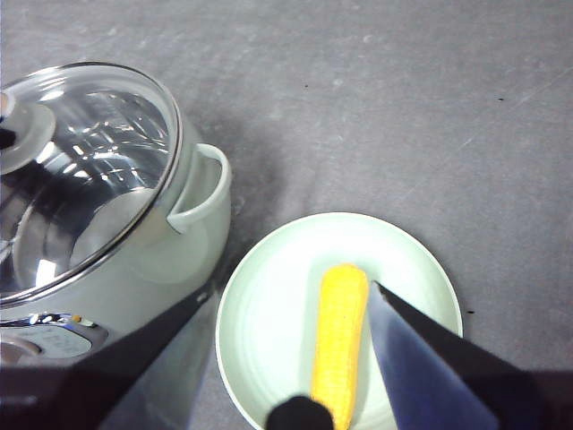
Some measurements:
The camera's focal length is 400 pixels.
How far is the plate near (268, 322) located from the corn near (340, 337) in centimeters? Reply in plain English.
The corn near (340, 337) lies at a distance from the plate near (268, 322) of about 8cm.
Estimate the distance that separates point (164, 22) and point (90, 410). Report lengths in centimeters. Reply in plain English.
The distance from point (164, 22) to point (90, 410) is 70cm.
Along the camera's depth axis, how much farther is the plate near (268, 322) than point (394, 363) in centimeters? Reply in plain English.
The depth of the plate near (268, 322) exceeds that of point (394, 363) by 25cm.
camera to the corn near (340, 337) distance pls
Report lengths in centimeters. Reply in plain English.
In this image, the depth of the corn near (340, 337) is roughly 31cm.
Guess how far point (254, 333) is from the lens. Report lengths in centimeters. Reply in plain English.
The distance from the camera to point (254, 333) is 36cm.
